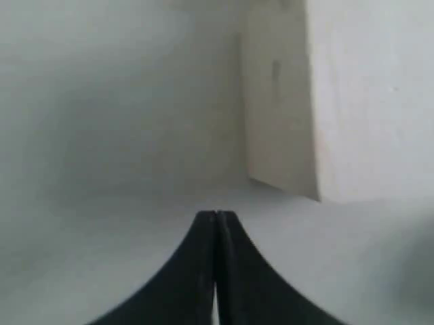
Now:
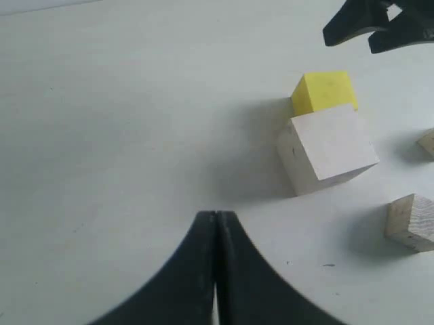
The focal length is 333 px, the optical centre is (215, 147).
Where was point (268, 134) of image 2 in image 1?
[246, 27]
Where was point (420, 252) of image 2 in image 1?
out of view
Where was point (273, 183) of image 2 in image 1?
[251, 161]
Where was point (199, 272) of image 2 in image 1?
on the gripper
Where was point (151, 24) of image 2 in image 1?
out of view
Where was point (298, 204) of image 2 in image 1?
[303, 207]
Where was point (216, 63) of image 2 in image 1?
out of view
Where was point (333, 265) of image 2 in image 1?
out of view
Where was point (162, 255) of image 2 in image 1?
out of view
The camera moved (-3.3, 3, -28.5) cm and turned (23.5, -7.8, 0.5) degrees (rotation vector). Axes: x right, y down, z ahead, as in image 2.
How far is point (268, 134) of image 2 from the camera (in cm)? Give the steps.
Match in image 1: (246, 27)
Lens distortion: small
Corrected for the turn = (246, 27) rotated by (-23.5, 7.8, -0.5) degrees = (290, 167)
Parallax in y = 167 - 134 = 33 px
Pixels from centre = 167 - 147 = 20 px
Depth = (focal length · move down - pixels from centre · move ahead) / parallax = (333 · 3 - 20 · (-28.5)) / 33 = (999 - (-570)) / 33 = 1569 / 33 = 47.5 cm
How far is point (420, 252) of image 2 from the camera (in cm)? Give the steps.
Match in image 1: out of view, so can't triangulate
Estimated depth ≈ 42.8 cm
